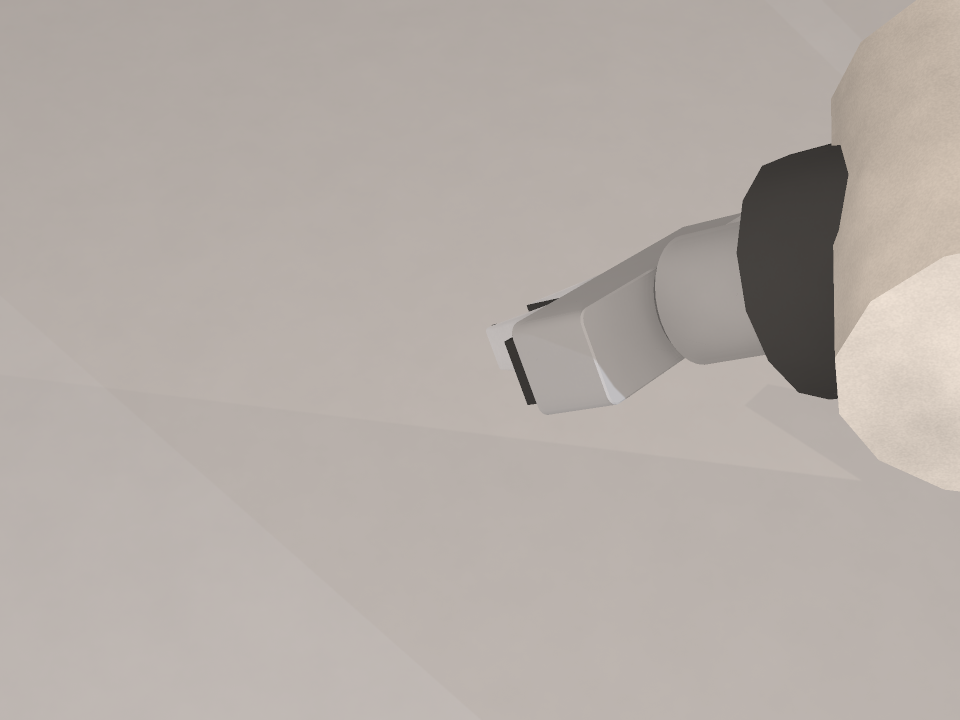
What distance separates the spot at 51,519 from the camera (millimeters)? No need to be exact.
About 1509 millimeters.

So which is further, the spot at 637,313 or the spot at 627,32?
The spot at 627,32.

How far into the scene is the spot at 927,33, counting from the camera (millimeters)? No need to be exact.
About 445 millimeters.

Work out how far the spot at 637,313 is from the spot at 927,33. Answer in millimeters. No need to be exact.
About 129 millimeters.

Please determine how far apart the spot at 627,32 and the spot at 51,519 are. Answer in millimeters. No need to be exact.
About 1015 millimeters.

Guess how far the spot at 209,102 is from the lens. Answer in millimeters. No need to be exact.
About 1948 millimeters.

